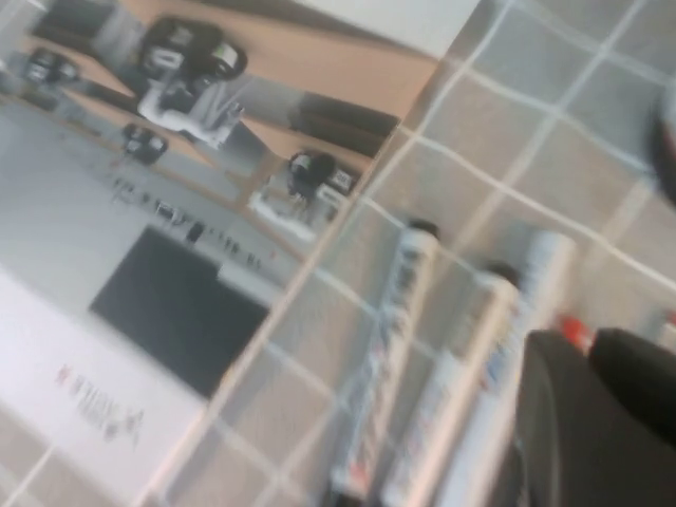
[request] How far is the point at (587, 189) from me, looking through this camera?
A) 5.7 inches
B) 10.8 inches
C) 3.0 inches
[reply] B
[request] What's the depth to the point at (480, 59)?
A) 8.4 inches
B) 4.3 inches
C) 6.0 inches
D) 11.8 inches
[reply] D
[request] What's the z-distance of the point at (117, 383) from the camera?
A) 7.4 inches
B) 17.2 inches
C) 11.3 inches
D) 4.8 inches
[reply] C
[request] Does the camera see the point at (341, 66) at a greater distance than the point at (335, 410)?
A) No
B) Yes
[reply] B
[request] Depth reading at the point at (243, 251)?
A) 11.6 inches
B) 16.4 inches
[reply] A
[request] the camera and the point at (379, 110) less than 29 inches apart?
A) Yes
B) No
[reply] A
